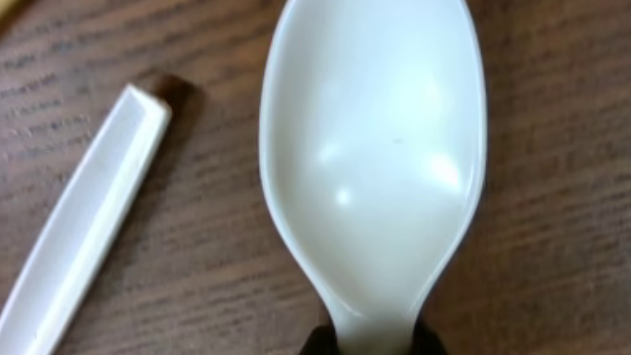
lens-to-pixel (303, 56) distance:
7.7 centimetres
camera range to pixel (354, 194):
8.1 centimetres
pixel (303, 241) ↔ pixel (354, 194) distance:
1.2 centimetres
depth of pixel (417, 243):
8.3 centimetres
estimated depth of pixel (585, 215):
8.4 centimetres
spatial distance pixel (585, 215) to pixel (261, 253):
5.5 centimetres
